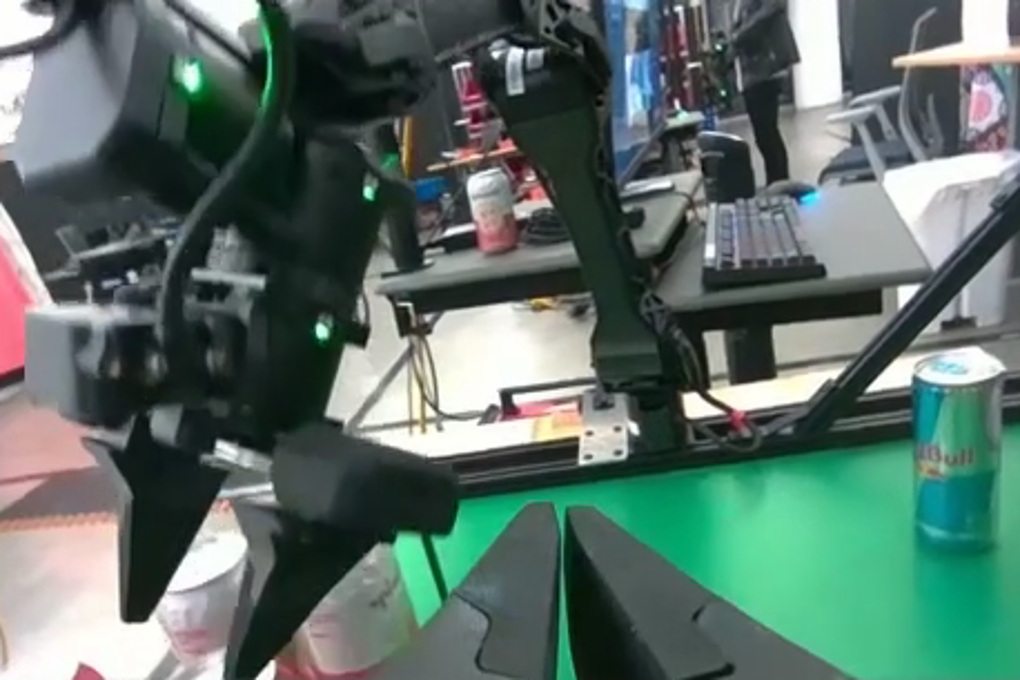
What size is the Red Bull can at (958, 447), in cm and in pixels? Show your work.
Actual size ≈ 14.0 cm
Opposite edges: (958, 351), (958, 549)
Size in pixels = 549 - 351 = 198 px
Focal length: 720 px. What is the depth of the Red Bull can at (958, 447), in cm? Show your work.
Depth = focal length · actual size / size in pixels = 720 · 14.0 / 198 = 50.9 cm
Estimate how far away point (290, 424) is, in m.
0.27
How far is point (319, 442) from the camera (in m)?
0.23
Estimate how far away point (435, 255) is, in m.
1.22
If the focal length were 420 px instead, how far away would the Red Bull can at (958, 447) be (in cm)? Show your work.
Depth = focal length · actual size / size in pixels = 420 · 14.0 / 198 = 29.7 cm
